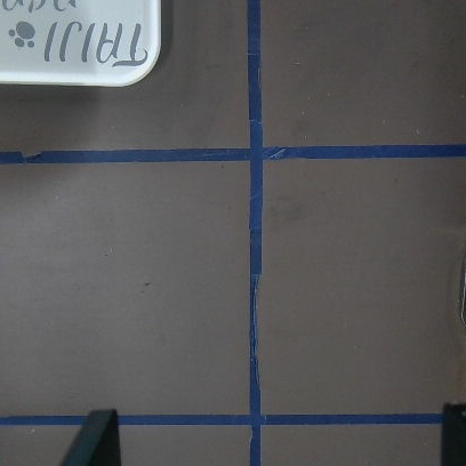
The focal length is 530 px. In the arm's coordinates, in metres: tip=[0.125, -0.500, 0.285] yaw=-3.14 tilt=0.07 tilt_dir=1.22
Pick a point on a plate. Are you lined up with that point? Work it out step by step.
Plate: at (41, 18)
Going straight down, the gripper lands at: (261, 243)
Offset right in the picture ≈ -0.167 m
Offset up in the picture ≈ 0.181 m
Picture right, in the arm's axes = (cos(yaw), sin(yaw)) = (cos(-3.14), sin(-3.14)) = (-1.000, -0.002)
Picture up, in the arm's axes = (-sin(yaw), cos(yaw)) = (0.002, -1.000)
Move = offset right × picture right + offset up × picture up = -0.167 × (-1.000, -0.002) + 0.181 × (0.002, -1.000) = (0.167, -0.181) m
Goal = tip + move = (0.125, -0.500) + (0.167, -0.181) = (0.292, -0.681) m
Distance to move = √(0.167² + (-0.181)²) = 0.246 m
Lined up (within 0.02 m)? 0.246 ≥ 0.02, so no
